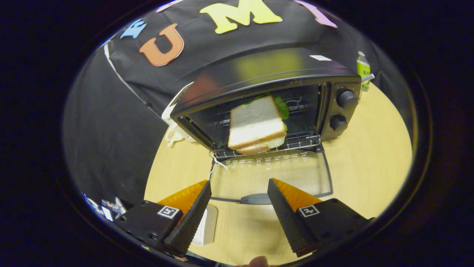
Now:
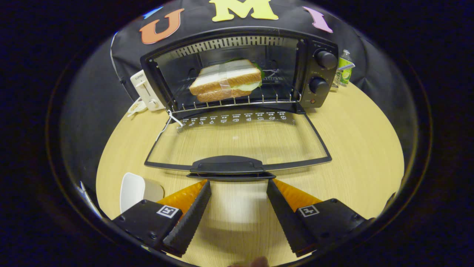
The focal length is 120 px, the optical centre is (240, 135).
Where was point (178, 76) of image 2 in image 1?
[209, 119]
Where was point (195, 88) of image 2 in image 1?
[233, 147]
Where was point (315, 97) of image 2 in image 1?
[335, 132]
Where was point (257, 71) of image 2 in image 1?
[282, 127]
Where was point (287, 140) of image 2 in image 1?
[308, 173]
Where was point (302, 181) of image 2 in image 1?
hidden
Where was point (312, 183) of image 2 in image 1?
hidden
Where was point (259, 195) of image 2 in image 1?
hidden
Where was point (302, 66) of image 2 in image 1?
[323, 110]
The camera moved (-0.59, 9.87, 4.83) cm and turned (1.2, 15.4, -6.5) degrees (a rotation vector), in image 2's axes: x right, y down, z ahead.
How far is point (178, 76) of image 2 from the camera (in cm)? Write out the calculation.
In image 1: (209, 119)
Lens distortion: too large to triangulate
Estimated depth ~ 21.4 cm
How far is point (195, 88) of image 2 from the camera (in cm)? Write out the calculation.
In image 1: (233, 147)
Lens distortion: too large to triangulate
Estimated depth ~ 15.1 cm
